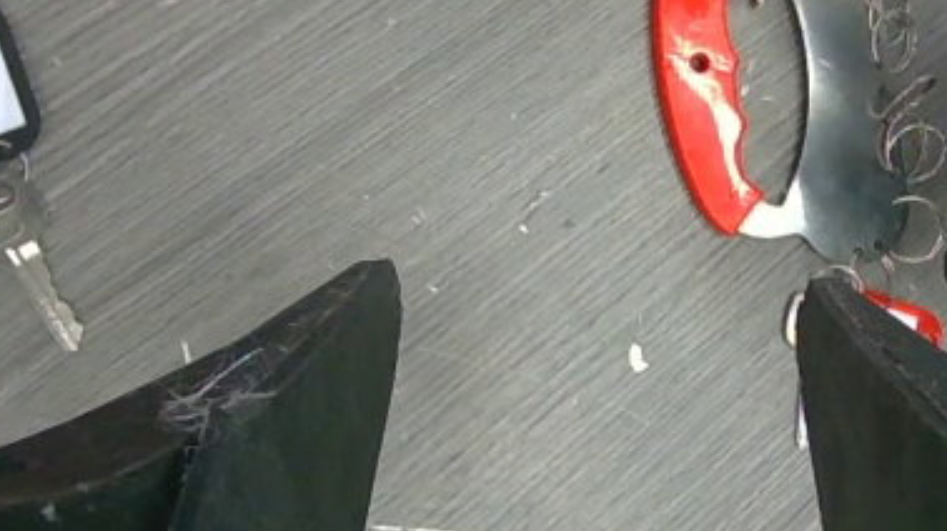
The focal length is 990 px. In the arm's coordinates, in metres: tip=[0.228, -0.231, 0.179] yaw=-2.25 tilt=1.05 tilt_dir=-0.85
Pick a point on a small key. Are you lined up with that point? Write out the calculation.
Small key: at (11, 234)
Spot straight below the gripper: (448, 299)
Error right in the image ≈ -0.123 m
Error up in the image ≈ 0.017 m
Image right, in the arm's axes = (cos(yaw), sin(yaw)) = (cos(-2.25), sin(-2.25)) = (-0.628, -0.778)
Image up, in the arm's axes = (-sin(yaw), cos(yaw)) = (0.778, -0.628)
Move = error right × image right + error up × image up = -0.123 × (-0.628, -0.778) + 0.017 × (0.778, -0.628) = (0.090, 0.085) m
New position = tip + move = (0.228, -0.231) + (0.090, 0.085) = (0.318, -0.146) m
Distance to move = √(0.090² + 0.085²) = 0.124 m
Lined up (within 0.02 m)? 0.124 ≥ 0.02, so no
